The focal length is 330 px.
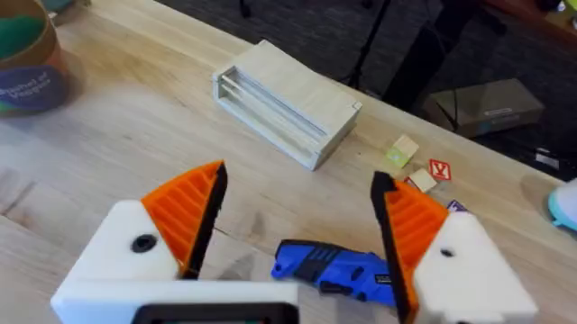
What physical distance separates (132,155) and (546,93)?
8.430 feet

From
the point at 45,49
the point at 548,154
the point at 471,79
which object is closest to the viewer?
the point at 45,49

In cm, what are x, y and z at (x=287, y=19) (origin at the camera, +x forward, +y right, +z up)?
(210.2, -3.3, 88.2)

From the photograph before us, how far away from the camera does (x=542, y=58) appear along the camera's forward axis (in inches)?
92.44

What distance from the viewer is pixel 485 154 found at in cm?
53.0

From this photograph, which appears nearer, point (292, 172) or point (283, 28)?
point (292, 172)

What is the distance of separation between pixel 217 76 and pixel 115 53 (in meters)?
0.19

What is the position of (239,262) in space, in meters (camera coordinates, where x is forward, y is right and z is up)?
(0.374, -0.060, -0.119)

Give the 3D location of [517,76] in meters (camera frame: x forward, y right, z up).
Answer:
(2.192, 1.502, 0.544)

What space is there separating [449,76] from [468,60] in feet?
0.83

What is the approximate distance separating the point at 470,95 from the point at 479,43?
0.77 meters

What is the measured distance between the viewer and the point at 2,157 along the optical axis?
392 mm

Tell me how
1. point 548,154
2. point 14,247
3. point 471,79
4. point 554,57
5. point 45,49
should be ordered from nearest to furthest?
point 14,247
point 45,49
point 548,154
point 471,79
point 554,57

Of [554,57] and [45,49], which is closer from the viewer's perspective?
[45,49]

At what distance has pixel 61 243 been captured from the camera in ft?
1.16

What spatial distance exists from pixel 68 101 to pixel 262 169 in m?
0.28

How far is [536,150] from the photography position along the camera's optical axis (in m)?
1.82

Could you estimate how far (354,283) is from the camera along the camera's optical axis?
0.34m

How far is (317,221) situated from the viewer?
418 millimetres

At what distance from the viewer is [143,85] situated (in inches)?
19.12

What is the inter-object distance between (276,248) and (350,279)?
9.4 cm

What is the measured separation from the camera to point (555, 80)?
223.4cm

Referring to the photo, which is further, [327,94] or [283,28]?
[283,28]
